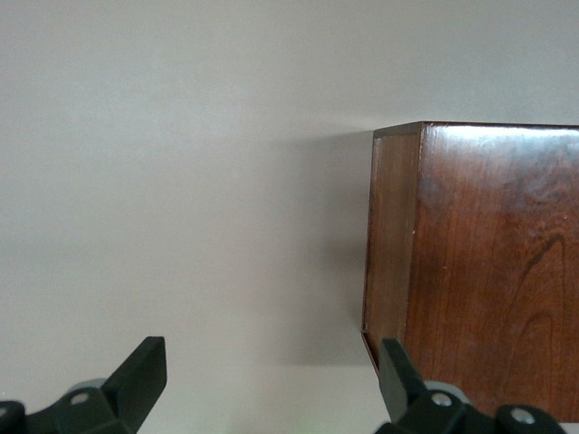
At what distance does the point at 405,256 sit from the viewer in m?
0.406

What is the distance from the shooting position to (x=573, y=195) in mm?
377

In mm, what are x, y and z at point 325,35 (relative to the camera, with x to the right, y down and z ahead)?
(54, -273, 544)

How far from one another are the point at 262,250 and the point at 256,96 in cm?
24.4

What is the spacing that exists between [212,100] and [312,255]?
0.958 ft

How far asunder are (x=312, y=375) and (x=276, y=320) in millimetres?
123

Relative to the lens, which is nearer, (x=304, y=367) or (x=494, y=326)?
(x=494, y=326)

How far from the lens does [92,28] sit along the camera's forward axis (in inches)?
21.34

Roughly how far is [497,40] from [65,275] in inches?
30.94

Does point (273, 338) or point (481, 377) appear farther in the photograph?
point (273, 338)

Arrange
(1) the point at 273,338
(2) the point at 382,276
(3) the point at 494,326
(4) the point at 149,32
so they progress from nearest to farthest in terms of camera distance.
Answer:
(3) the point at 494,326
(2) the point at 382,276
(4) the point at 149,32
(1) the point at 273,338

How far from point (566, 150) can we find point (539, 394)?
0.283 metres

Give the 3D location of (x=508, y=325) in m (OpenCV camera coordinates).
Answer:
(0.248, 0.123, 0.404)

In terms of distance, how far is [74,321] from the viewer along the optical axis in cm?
62.4

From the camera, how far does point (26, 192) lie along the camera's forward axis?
0.585 meters

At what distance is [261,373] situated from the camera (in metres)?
0.645

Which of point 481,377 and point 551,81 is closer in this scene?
point 481,377

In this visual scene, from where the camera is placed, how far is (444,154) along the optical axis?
0.370 meters

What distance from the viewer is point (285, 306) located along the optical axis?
2.041ft

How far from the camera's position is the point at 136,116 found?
0.565m

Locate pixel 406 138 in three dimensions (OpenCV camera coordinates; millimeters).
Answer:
(133, -90, 413)

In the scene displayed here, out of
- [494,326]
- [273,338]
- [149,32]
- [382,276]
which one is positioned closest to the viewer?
[494,326]

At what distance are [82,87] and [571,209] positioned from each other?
66.9 centimetres
